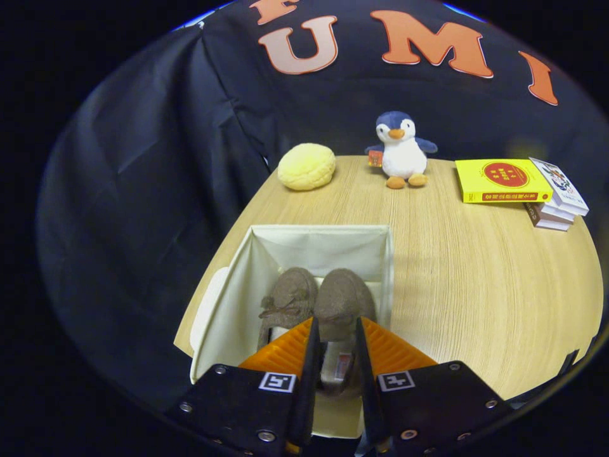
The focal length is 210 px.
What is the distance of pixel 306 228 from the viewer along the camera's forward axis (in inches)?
10.14

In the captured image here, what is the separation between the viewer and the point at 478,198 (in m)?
0.366

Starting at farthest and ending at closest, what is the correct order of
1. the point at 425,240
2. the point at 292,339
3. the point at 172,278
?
the point at 172,278, the point at 425,240, the point at 292,339

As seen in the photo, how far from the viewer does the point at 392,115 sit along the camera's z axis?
1.322ft

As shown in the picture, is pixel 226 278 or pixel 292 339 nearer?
pixel 292 339

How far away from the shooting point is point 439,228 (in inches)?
14.91

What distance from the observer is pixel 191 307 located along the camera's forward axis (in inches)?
16.39

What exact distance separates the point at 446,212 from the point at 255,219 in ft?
1.598

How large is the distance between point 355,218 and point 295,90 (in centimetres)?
65.1

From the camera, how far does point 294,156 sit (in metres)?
0.532

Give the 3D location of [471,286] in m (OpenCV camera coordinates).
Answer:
(0.294, 0.119, 0.271)

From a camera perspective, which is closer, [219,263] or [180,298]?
[219,263]

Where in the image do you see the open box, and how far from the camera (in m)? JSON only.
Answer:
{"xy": [252, 279], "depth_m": 0.284}

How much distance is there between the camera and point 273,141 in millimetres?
938

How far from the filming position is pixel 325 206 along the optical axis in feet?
1.718

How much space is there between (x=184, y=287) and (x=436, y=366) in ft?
3.048

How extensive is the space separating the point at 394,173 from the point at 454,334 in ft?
1.462

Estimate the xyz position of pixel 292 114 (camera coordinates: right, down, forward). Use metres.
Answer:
(-0.070, -0.553, 0.763)
